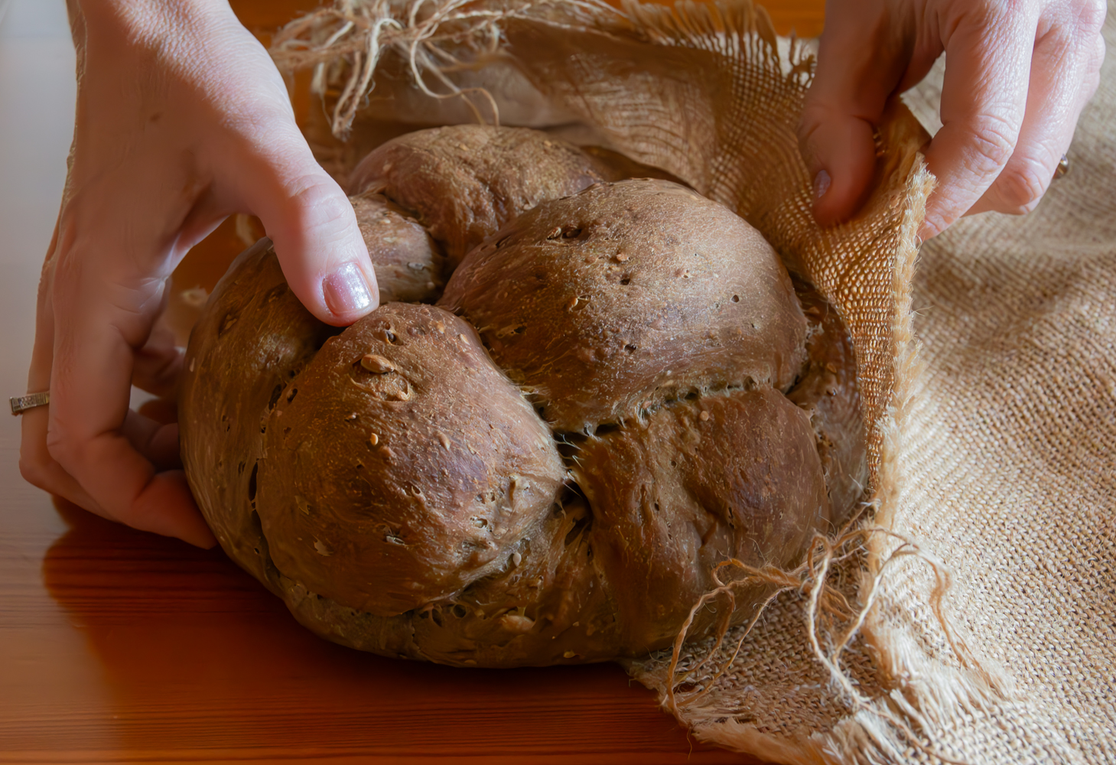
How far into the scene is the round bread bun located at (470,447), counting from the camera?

The scene depth at the round bread bun located at (470,447) is 15.1 in.

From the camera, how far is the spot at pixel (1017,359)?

The depth of the spot at pixel (1017,359) is 20.9 in.

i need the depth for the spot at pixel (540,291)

The distance between the lens and the spot at pixel (540,291) is 16.1 in.

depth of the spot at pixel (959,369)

Judging by eye, the spot at pixel (959,369) is 21.1 in from the camera.

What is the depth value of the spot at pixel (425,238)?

The z-distance from the camera to the spot at pixel (425,238) is 18.4 in.

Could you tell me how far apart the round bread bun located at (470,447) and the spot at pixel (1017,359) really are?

Measured point to point, the round bread bun located at (470,447) and the spot at pixel (1017,359) are 10.6 in apart.

